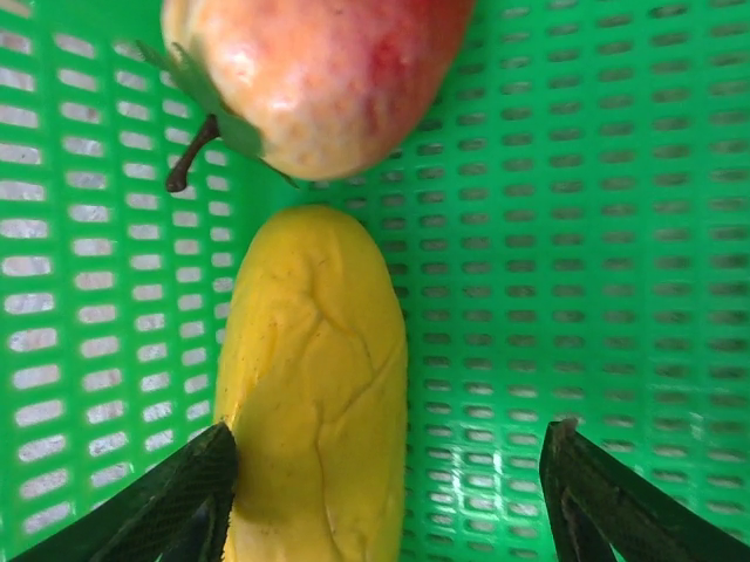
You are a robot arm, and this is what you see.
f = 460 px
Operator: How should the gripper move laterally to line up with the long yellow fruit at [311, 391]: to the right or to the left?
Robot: left
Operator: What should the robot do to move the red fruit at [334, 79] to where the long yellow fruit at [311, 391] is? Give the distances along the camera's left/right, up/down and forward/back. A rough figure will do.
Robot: 6 millimetres to the left, 61 millimetres down, 8 millimetres forward
